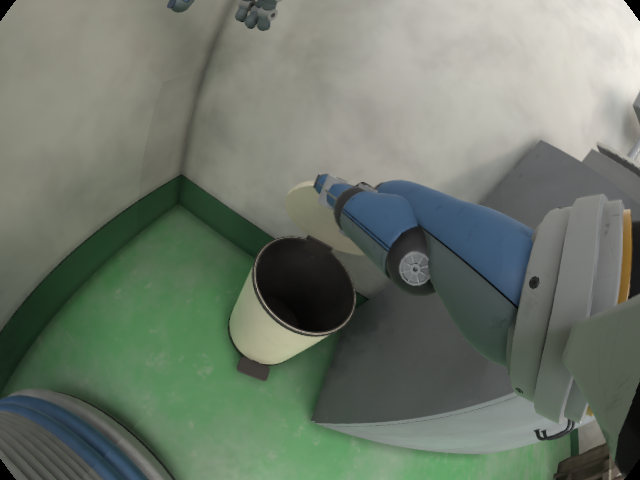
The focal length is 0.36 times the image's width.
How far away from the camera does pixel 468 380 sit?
26.1 cm

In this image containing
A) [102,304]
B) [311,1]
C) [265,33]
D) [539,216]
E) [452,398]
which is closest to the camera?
[452,398]

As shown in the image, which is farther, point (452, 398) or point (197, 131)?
point (197, 131)

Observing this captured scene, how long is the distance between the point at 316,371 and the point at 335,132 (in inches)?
28.81

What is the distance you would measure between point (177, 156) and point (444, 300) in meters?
0.87

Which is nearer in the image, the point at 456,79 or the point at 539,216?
the point at 539,216

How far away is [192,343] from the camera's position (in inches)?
22.60

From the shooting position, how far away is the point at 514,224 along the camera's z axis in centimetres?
7.2

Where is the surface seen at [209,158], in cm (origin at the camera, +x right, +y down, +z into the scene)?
(-36.8, -27.1, 68.6)

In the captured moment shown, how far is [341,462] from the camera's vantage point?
0.51 metres

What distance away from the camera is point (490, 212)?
0.08 m

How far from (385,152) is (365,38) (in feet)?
0.92

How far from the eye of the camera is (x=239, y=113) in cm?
56.5

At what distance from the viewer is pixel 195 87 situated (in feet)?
1.73

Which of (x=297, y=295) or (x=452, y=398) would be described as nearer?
(x=452, y=398)

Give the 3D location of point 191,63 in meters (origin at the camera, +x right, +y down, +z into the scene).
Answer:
(-0.351, -0.482, 0.440)

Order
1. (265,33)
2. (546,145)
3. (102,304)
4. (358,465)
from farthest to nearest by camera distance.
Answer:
(358,465)
(102,304)
(265,33)
(546,145)

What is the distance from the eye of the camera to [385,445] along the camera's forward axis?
0.60 metres

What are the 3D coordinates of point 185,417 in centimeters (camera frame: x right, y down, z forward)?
(-36.1, 47.7, 42.4)

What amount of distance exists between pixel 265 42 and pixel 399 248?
0.61 metres

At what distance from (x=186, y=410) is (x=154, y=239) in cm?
58.6

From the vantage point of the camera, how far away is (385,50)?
0.38 meters

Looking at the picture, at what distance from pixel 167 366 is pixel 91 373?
24.9 cm
